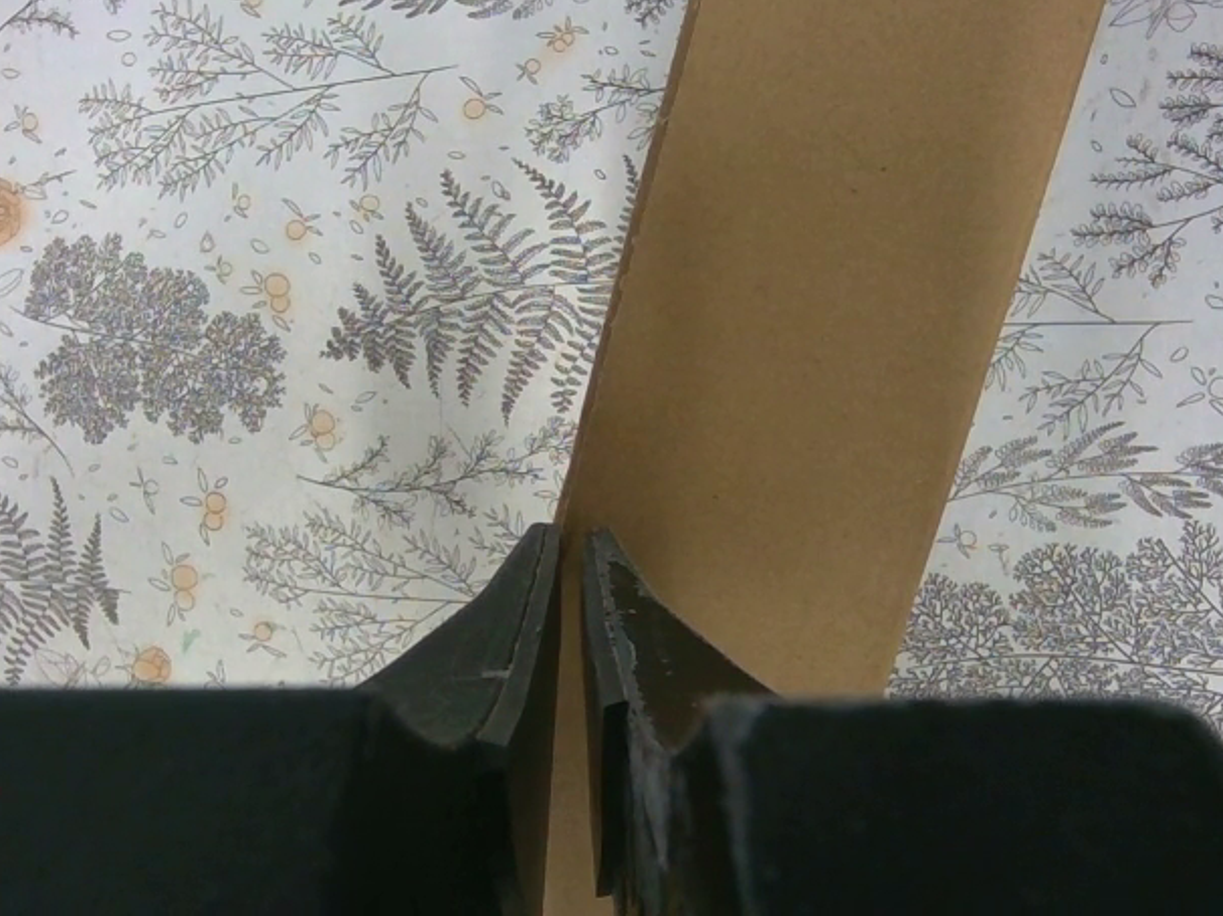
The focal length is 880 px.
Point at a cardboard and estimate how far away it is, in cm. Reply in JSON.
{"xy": [878, 63], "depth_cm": 14.1}
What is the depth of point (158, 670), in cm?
38.1
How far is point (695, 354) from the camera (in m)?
0.147
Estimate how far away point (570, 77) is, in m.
0.332
